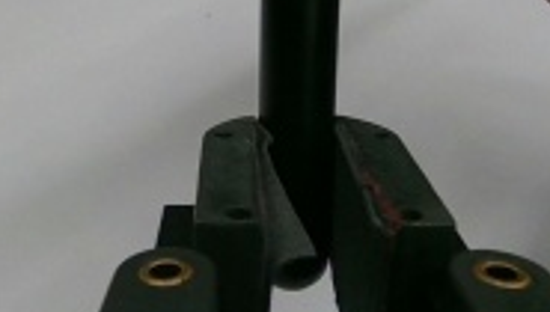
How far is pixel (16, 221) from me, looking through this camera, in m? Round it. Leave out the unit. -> 0.18
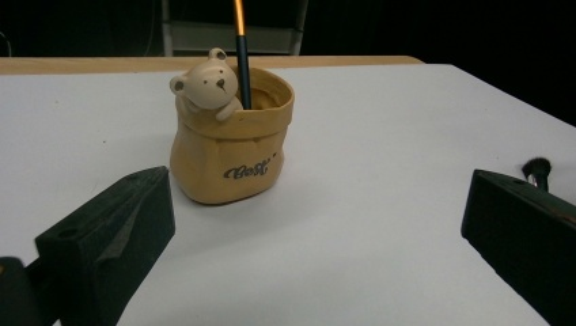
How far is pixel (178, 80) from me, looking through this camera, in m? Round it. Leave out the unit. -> 0.15
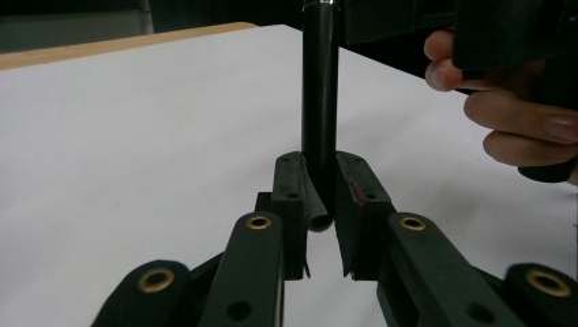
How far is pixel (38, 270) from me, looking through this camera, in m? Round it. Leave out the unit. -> 0.15
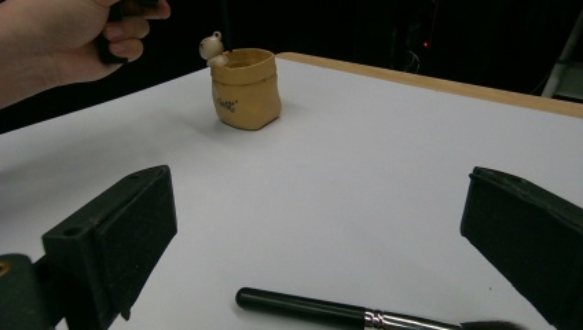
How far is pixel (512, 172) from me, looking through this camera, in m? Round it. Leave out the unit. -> 0.25
